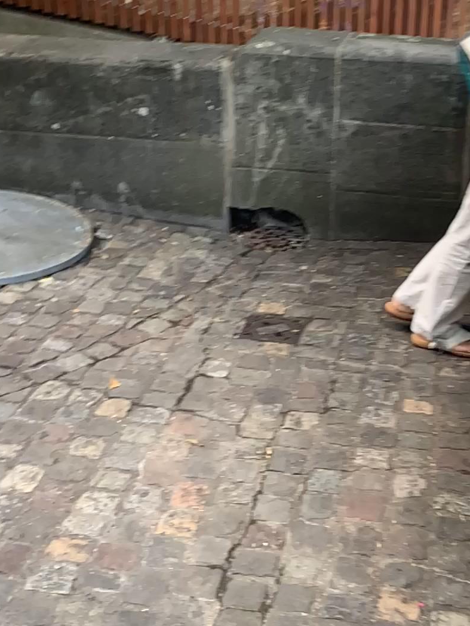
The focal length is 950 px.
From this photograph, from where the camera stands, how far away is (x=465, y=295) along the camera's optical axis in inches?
121

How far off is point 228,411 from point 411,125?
1656 mm

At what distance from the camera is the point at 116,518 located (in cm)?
233

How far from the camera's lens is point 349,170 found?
3.96 m

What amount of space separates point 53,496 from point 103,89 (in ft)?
7.04

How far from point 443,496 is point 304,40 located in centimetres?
218

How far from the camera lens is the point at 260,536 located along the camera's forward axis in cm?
226

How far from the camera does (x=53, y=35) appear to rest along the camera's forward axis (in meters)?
4.14

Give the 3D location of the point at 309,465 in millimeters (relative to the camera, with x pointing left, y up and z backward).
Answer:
(-194, -393, -2527)

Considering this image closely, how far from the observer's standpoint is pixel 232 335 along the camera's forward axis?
322 centimetres

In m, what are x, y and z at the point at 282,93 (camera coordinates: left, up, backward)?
(-0.19, 0.91, -3.90)

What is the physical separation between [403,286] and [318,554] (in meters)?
1.26

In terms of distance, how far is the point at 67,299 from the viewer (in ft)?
11.3

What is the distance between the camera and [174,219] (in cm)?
422

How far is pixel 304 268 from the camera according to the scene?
3765 millimetres

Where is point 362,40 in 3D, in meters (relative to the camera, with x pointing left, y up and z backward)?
(-0.52, 1.12, -3.82)
